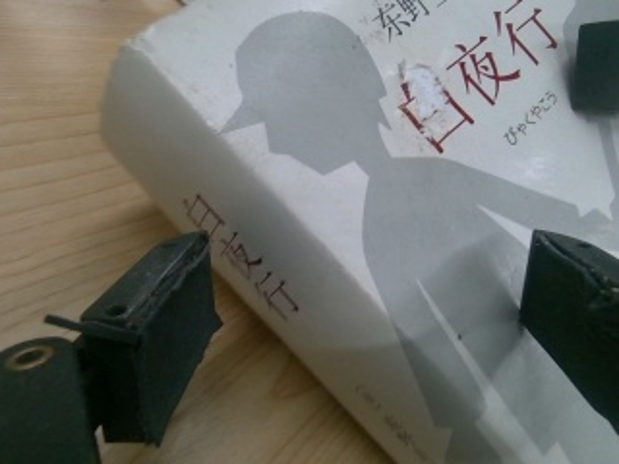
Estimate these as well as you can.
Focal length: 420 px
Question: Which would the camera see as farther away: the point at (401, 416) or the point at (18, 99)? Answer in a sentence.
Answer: Between the point at (401, 416) and the point at (18, 99), the one lying at greater depth is the point at (18, 99).

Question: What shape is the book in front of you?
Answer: A thick rectangular block

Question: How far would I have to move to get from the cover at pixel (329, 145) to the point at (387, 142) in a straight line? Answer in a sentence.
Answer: The point at (387, 142) lies at a distance from the cover at pixel (329, 145) of about 0.6in.

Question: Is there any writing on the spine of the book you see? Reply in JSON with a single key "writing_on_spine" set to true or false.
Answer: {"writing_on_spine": true}

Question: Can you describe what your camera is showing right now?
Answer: A thick, pale paperback with grey silhouette artwork and dark red characters lies on a light wood-grain surface. Its cover looks worn, with a scuffed patch over part of the title. Black gripper fingers reach in from the left and right edges of the view.

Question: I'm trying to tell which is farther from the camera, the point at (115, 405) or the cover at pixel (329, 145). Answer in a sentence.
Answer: Of the two, the point at (115, 405) and the cover at pixel (329, 145), the farther is the cover at pixel (329, 145).

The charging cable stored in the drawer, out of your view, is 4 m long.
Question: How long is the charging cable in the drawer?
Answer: The charging cable in the drawer is 4 m long.

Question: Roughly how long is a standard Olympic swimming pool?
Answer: An Olympic swimming pool is 50 metres long.

